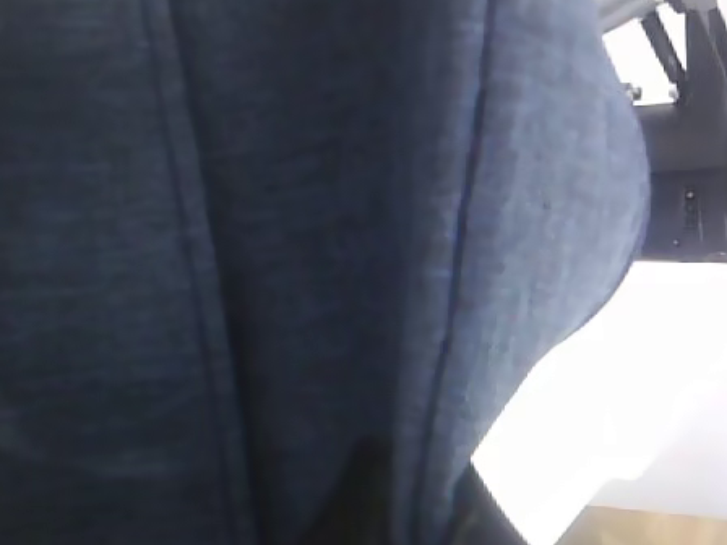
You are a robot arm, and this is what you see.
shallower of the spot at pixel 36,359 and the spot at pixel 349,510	the spot at pixel 349,510
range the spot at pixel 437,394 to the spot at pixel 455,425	0.4 cm
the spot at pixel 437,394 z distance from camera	9.6 cm
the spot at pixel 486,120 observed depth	10.1 cm
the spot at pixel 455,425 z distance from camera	9.6 cm
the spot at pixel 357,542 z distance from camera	8.7 cm
